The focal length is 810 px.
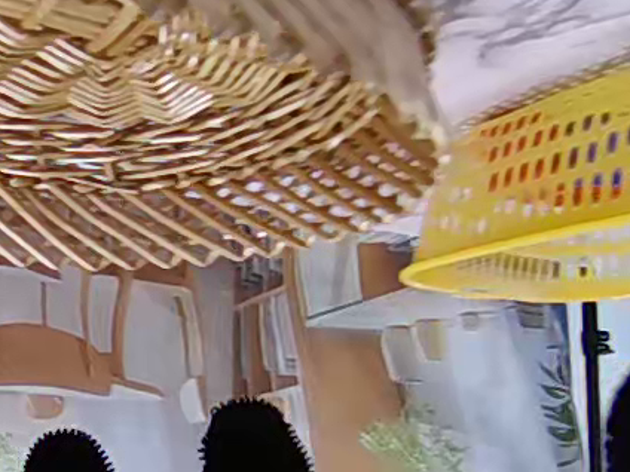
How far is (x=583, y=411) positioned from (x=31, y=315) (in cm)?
90.2

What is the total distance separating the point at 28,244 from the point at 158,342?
0.532m

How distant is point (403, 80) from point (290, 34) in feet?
0.140

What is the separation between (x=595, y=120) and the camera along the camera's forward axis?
1.149ft

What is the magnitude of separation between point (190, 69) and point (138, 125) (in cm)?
5.9

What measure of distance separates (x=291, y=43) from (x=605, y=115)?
0.214 meters

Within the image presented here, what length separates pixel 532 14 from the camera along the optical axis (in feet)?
1.048

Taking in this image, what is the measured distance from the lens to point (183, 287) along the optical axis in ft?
2.968

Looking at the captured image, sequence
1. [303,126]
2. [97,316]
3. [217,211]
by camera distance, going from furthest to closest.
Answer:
[97,316] → [217,211] → [303,126]

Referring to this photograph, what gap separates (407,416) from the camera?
111.5 cm

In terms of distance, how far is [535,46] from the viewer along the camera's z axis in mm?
344

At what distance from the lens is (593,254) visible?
0.488 meters

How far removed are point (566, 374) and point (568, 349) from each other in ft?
0.132

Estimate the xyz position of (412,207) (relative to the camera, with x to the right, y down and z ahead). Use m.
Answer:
(0.028, -0.008, 0.274)

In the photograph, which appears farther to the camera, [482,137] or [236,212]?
[482,137]

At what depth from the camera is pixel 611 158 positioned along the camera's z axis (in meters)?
0.336

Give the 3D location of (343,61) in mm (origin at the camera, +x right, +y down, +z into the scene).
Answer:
(4, -35, 178)

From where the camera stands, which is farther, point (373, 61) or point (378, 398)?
point (378, 398)

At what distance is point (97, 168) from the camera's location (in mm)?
342

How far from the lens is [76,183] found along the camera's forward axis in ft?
1.120

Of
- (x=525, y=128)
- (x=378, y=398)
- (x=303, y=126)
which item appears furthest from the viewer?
(x=378, y=398)

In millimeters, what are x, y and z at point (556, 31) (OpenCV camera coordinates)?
(82, -72, 335)

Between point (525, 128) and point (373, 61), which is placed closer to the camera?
point (373, 61)
